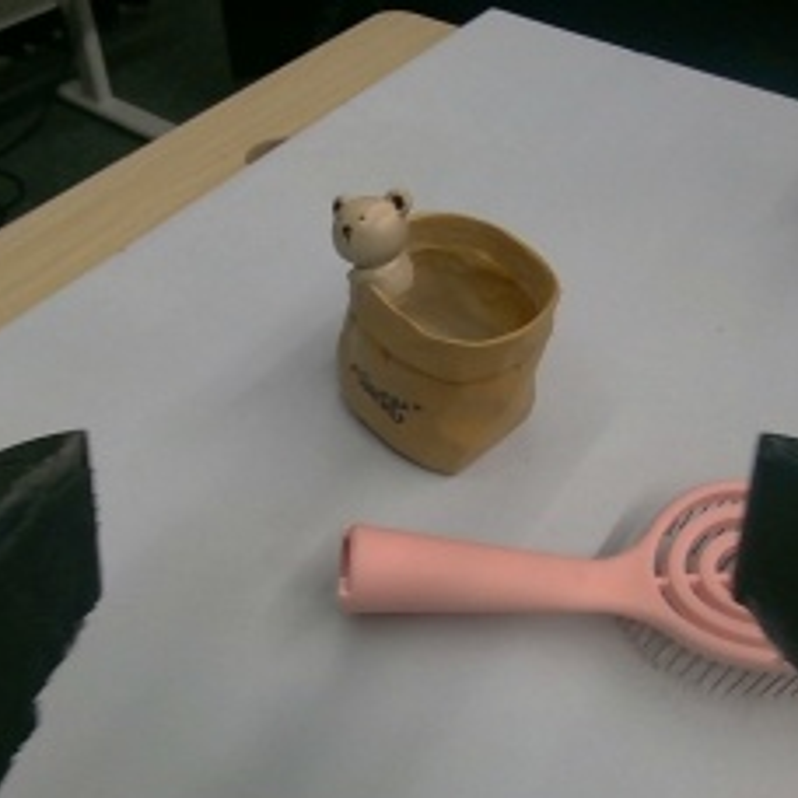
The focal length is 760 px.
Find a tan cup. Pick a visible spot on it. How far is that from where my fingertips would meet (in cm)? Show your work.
Where the fingertips would meet: at (414, 470), depth ≈ 11.4 cm
Tan cup: at (439, 348), depth ≈ 26.5 cm
Ahead = object depth − fingertip depth = 26.5 − 11.4 = 15.1 cm
Right of the fingertips ≈ 2.1 cm
Down from the fingertips ≈ -3.2 cm
Distance = √(ahead² + right² + down²) = √(15.1² + 2.1² + (-3.2)²) = 15.6 cm
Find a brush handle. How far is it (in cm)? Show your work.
Location: (407, 572)
Edges: (341, 568), (645, 575)
Span in the image = √((645 − 341)² + (575 − 568)²) = 304 px
Actual span ≈ 10.6 cm
Distance = focal length × actual span / span in the image = 760 × 10.6 / 304 = 26.5 cm
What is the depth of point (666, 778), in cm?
24.6
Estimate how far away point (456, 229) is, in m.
0.31
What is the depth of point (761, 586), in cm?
8.7
